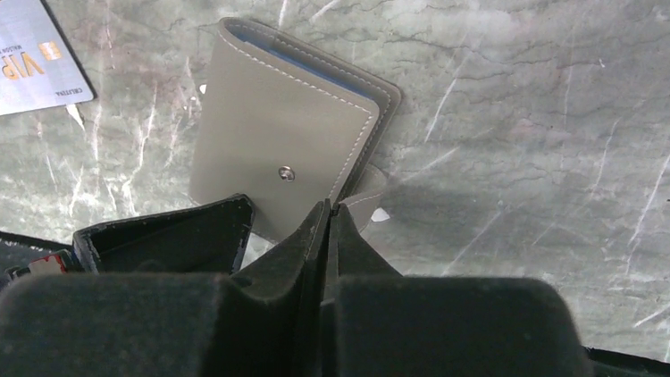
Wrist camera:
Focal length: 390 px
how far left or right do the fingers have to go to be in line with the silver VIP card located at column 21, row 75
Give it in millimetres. left: 168
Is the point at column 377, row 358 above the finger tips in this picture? no
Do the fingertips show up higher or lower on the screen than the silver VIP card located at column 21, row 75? lower
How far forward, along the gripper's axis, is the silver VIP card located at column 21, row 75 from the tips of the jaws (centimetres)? 8.5
